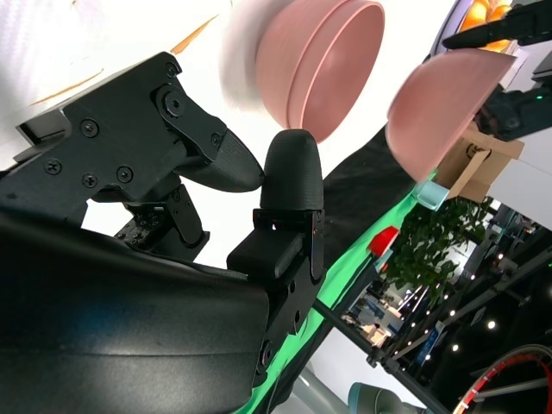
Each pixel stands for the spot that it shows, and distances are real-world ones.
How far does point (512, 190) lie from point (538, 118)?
219.0 centimetres

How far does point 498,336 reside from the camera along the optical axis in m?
4.720

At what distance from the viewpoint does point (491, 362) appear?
14.823 feet

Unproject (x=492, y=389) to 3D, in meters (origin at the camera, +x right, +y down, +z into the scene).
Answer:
(2.679, 2.256, 4.194)

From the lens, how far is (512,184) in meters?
2.036

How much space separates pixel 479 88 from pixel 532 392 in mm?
4843

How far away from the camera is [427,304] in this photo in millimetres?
4827

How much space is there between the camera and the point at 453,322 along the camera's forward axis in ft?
16.242

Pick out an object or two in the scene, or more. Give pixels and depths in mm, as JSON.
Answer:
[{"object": "held bowl", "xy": [440, 108], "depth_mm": 272}]

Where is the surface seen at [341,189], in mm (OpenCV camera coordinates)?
(154, -49, 838)

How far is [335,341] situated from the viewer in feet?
8.095

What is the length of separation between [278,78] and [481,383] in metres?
5.465

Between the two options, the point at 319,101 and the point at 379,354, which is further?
the point at 379,354

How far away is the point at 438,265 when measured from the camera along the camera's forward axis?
141.88 inches

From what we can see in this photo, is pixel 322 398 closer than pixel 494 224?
Yes

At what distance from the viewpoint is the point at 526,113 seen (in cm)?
25.2

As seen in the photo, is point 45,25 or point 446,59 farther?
point 446,59

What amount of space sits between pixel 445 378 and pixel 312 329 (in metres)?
4.979
